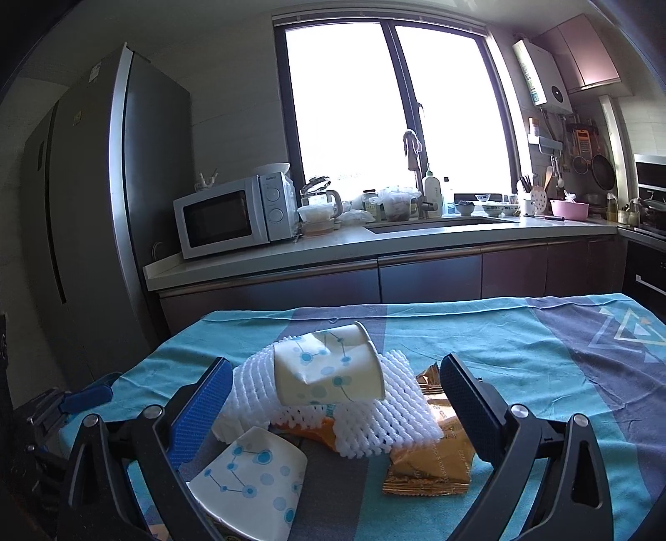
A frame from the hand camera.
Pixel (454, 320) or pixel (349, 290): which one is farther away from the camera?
pixel (349, 290)

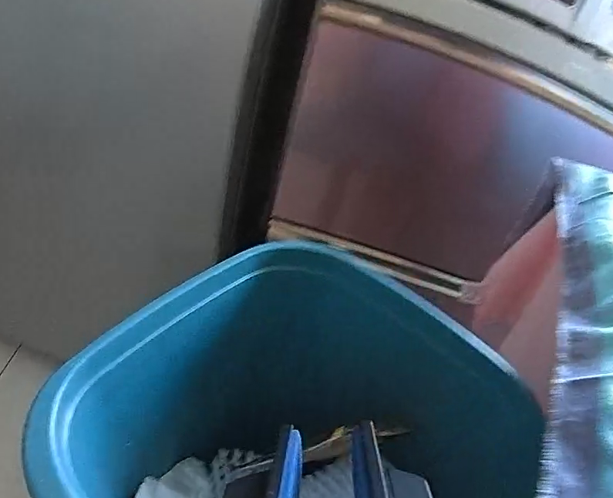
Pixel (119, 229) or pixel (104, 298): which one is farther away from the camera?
pixel (104, 298)

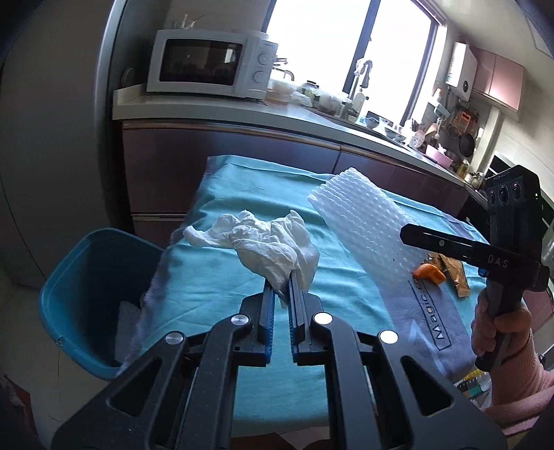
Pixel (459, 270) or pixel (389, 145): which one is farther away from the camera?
pixel (389, 145)

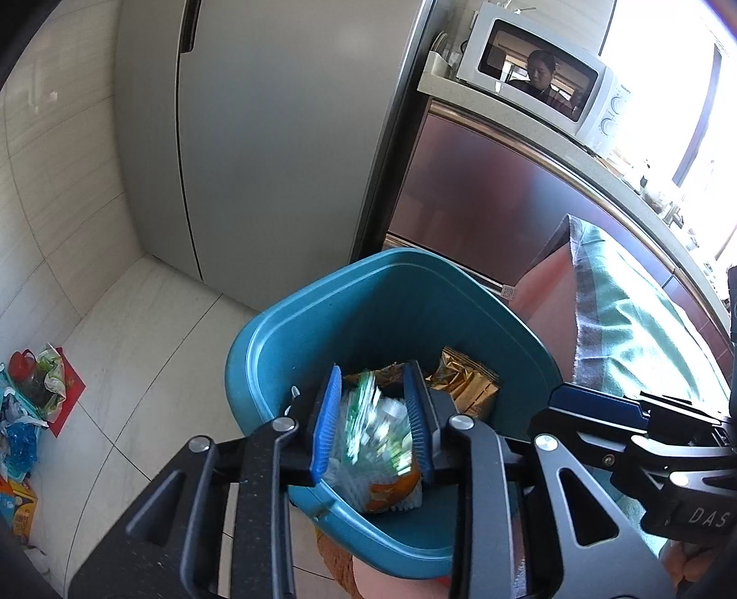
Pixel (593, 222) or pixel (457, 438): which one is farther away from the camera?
pixel (593, 222)

